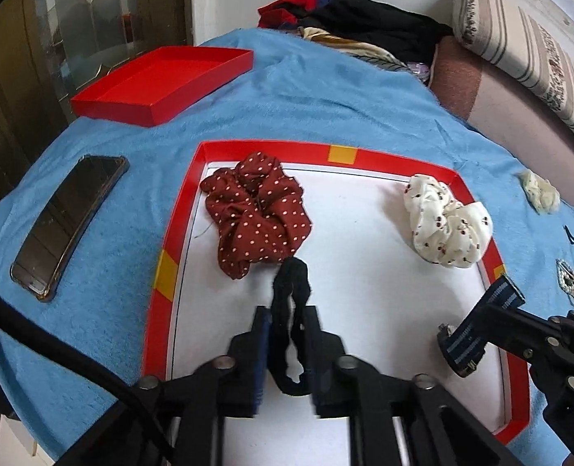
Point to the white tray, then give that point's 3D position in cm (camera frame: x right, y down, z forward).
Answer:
(372, 302), at (5.6, 4.5, 15.4)

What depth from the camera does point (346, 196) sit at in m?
0.207

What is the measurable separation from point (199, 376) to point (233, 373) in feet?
0.036

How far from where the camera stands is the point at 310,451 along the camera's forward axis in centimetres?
9.9

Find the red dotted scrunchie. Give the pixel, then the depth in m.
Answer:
(256,220), 0.144 m

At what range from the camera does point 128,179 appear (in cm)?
20.4

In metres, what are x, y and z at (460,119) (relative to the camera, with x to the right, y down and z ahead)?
(0.397, -0.272, 0.439)

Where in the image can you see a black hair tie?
(290, 314)

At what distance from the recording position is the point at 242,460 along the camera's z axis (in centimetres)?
9.2

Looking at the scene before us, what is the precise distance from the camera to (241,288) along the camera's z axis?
15.1 cm

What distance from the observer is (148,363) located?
0.100 meters

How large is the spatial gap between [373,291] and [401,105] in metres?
0.345

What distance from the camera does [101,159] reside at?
0.206 metres

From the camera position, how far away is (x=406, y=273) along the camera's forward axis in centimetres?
17.0

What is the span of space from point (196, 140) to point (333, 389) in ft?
0.816

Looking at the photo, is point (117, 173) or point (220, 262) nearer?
point (220, 262)

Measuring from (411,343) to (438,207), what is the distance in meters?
0.102

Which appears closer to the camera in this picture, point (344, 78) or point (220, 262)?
point (220, 262)

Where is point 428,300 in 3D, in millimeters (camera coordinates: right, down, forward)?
(104, 48, 159)
